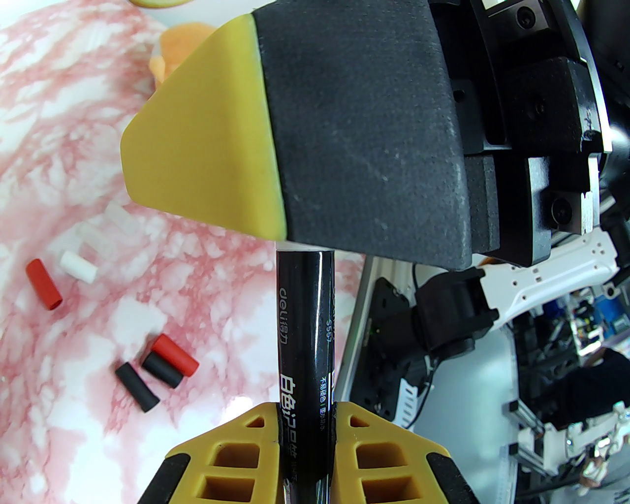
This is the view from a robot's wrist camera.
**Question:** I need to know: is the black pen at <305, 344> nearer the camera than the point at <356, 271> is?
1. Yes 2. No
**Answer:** 1.

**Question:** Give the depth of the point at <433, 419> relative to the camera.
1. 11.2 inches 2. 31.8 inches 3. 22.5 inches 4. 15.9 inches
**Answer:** 4.

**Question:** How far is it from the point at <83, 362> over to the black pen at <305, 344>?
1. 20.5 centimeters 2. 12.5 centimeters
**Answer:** 1.

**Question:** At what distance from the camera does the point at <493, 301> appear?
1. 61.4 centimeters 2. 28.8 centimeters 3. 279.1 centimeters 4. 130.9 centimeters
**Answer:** 2.

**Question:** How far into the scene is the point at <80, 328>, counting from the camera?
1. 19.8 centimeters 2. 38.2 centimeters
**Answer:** 1.

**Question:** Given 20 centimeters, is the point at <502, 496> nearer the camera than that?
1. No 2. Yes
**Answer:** 1.

